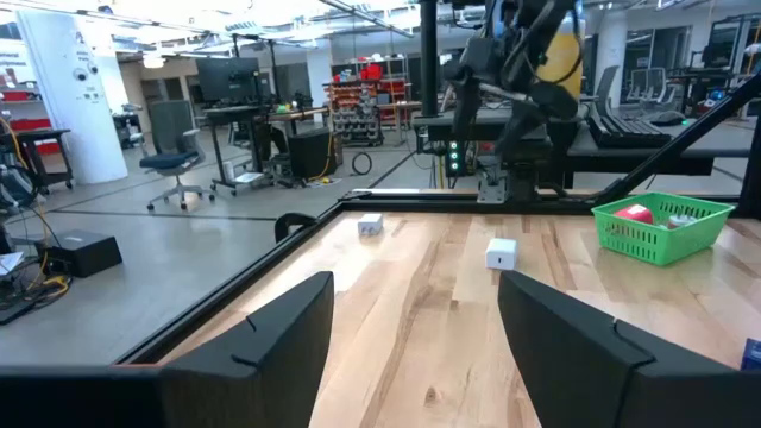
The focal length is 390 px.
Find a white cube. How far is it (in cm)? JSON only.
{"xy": [503, 247], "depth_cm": 52.2}
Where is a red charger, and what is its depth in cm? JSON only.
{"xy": [637, 213], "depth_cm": 54.1}
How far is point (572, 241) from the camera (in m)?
0.590
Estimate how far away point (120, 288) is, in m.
2.446
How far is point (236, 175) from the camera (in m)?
4.723
